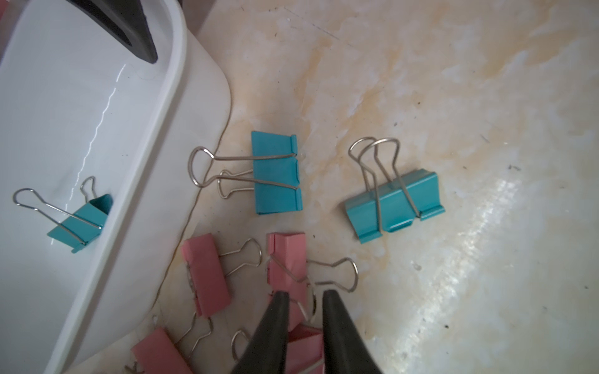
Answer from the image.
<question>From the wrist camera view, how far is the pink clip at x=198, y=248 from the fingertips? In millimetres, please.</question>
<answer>~91 mm</answer>
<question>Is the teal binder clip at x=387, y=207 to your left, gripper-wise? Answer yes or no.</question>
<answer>no</answer>
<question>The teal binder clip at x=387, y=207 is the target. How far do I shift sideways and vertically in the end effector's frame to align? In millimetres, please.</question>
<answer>48 mm right and 24 mm up</answer>
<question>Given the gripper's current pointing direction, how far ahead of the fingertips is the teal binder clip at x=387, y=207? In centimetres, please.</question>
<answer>~3.8 cm</answer>
